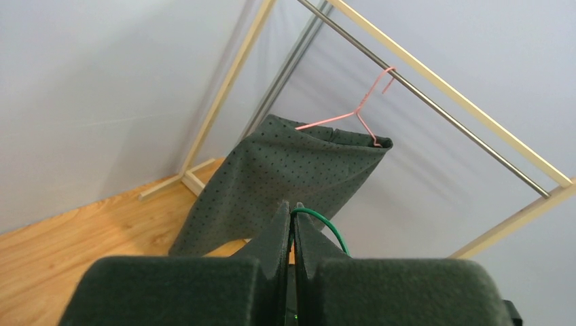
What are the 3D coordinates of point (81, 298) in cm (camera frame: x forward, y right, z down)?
(3.1, -2.3, 1.4)

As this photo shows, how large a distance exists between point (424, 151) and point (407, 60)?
31.9 centimetres

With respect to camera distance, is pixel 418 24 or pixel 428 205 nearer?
pixel 418 24

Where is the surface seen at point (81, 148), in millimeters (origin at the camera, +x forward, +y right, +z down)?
(511, -374, -31)

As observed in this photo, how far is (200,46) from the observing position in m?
0.55

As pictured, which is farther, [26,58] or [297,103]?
[297,103]

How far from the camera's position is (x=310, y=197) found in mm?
704

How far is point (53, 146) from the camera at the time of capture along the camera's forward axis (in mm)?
465

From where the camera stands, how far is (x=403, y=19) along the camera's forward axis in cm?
66.8

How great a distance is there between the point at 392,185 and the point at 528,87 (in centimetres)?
36.2

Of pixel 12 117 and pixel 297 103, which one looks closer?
pixel 12 117

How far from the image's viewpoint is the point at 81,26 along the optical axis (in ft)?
1.22

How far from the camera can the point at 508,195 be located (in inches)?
26.35

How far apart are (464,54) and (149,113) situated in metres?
0.67

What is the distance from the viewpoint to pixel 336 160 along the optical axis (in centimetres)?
63.9

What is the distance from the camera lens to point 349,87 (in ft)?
2.57

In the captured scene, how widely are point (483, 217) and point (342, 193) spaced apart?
346 millimetres
